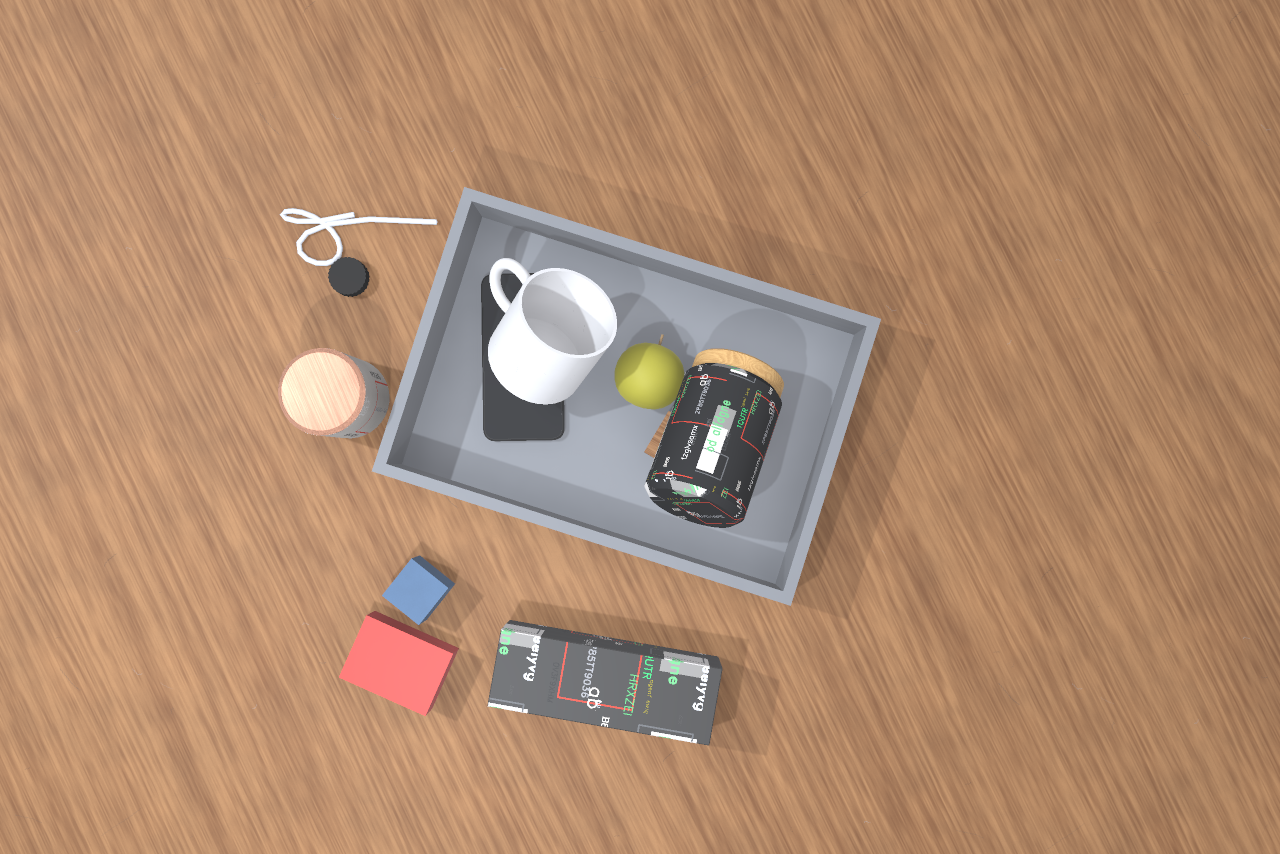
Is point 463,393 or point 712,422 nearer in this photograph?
point 712,422

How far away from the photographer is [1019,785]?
1192 mm

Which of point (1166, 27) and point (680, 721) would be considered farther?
point (1166, 27)

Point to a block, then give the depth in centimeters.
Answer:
[398,662], 116.3 centimeters

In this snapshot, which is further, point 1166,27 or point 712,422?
point 1166,27

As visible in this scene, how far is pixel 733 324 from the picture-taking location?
1.204 meters

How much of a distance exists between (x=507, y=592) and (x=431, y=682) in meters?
0.106

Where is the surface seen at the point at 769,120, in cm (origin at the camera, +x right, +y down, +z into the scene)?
(12.0, -28.5, 121.3)

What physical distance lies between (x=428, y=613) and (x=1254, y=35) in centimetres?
92.6

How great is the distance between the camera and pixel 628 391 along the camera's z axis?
115.2 centimetres

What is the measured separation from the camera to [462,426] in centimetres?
120.3

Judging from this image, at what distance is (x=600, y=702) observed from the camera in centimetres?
112.4

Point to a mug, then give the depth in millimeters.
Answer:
(557, 322), 1187 millimeters

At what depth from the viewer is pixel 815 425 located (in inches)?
47.27

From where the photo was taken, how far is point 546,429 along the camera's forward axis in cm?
119.4

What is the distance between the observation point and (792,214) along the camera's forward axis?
121.0cm

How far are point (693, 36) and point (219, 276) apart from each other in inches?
19.44

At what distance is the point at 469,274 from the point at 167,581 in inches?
15.63

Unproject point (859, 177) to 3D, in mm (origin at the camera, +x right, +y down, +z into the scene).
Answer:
(203, -231, 1211)
